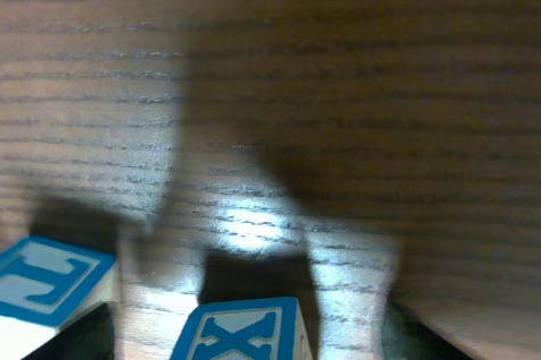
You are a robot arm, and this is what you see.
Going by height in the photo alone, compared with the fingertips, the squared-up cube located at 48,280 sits higher.
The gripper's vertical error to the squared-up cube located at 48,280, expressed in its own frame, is 1.4 cm up.
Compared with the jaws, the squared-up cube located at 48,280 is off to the left.
